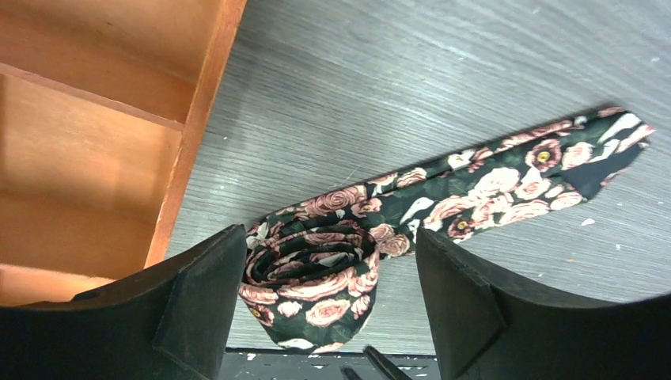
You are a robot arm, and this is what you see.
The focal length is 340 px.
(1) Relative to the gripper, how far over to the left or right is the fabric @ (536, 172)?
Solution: right: 5.2 in
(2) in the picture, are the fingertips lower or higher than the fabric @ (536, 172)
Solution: lower
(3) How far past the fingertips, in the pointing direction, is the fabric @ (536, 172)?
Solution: 2.7 in
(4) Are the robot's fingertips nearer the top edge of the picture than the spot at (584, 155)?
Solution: no
